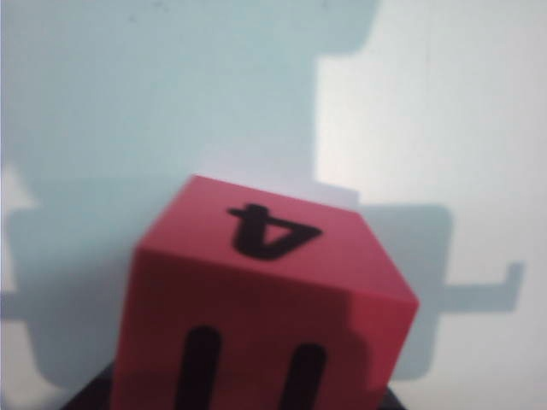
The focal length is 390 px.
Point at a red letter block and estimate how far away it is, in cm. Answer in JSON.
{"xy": [268, 302], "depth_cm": 6.8}
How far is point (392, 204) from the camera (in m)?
0.12
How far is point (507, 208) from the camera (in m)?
0.12
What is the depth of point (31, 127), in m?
0.11
